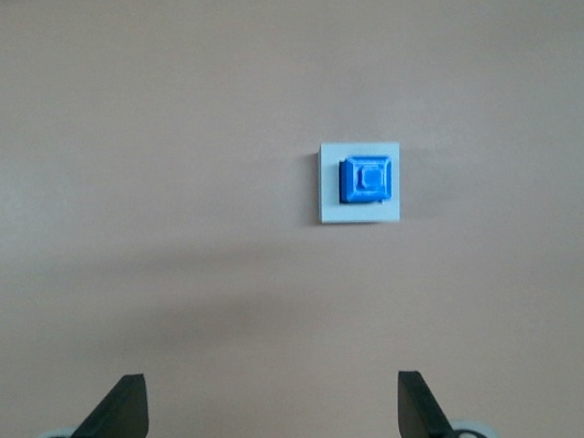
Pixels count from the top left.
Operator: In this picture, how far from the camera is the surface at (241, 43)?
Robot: 567 millimeters or so.
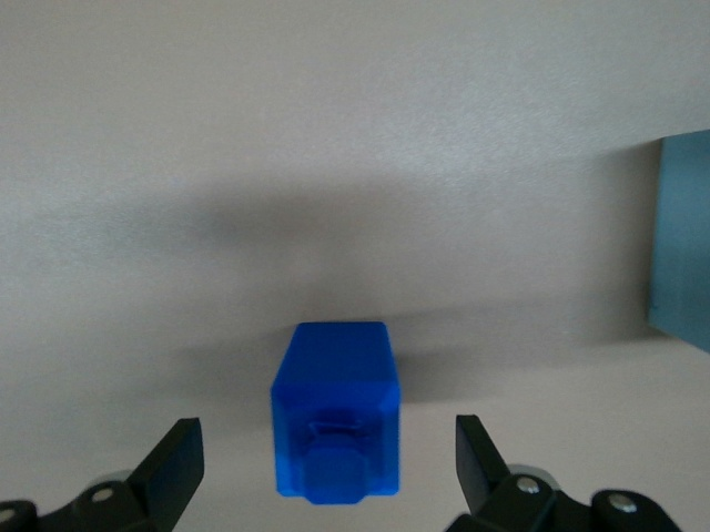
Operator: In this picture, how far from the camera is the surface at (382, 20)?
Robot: 193 millimeters or so.
